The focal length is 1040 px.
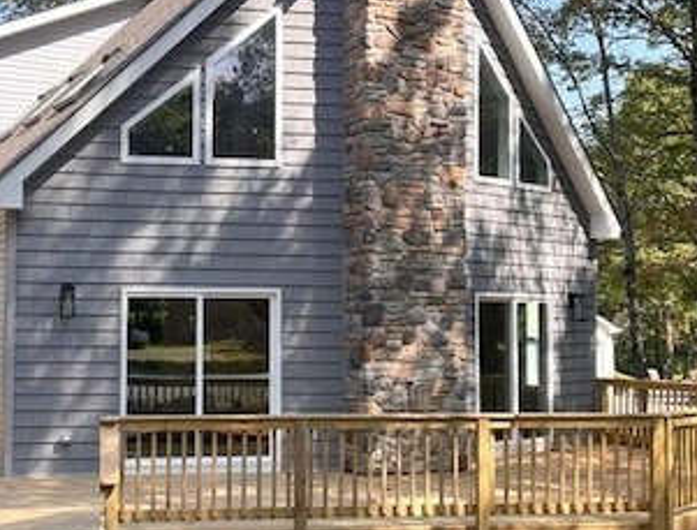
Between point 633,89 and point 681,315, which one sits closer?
point 633,89

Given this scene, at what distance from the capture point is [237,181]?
36.9 feet

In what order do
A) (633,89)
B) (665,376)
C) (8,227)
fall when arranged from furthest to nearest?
(665,376), (633,89), (8,227)

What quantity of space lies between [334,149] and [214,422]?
4508 mm

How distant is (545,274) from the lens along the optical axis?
13.3m

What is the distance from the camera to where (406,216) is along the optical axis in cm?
1114

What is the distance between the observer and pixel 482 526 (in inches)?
332

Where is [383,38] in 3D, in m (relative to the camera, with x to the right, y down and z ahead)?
(0.36, -2.42, 11.17)

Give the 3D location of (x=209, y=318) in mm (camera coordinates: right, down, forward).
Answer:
(-1493, 569, 11048)

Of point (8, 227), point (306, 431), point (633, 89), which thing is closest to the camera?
point (306, 431)

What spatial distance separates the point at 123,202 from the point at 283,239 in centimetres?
177

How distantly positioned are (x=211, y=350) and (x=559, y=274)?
193 inches

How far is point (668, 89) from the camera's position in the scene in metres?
21.3

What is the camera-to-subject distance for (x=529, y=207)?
1328 centimetres

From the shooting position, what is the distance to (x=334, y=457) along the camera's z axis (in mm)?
10748

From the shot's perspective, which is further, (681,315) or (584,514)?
(681,315)

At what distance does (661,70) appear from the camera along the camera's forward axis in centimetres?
1925

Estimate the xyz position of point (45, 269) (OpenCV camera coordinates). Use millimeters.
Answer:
(-3121, 46, 10476)

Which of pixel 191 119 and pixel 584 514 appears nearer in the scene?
pixel 584 514

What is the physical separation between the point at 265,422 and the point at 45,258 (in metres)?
3.76

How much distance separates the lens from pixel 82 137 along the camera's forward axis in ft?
35.0

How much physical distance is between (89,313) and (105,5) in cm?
663

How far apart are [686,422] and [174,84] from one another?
19.9 ft
